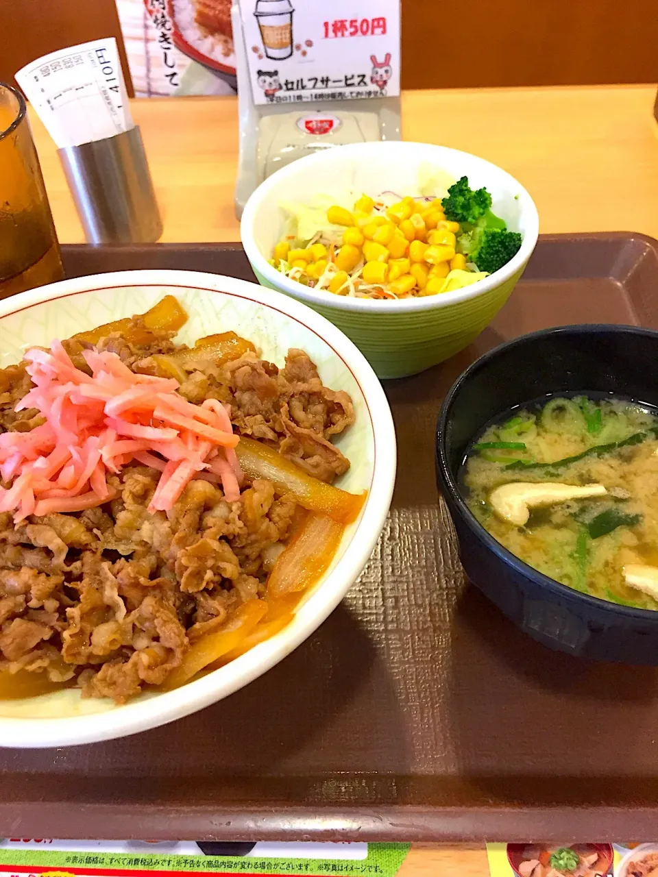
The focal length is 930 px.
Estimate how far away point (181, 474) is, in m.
0.313
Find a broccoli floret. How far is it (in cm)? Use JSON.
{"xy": [480, 227], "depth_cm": 43.3}
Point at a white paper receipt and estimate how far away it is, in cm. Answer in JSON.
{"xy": [79, 92], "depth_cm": 45.5}
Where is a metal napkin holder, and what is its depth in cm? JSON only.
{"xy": [113, 190], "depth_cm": 48.8}
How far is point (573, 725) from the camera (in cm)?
32.7
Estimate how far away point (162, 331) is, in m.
0.381
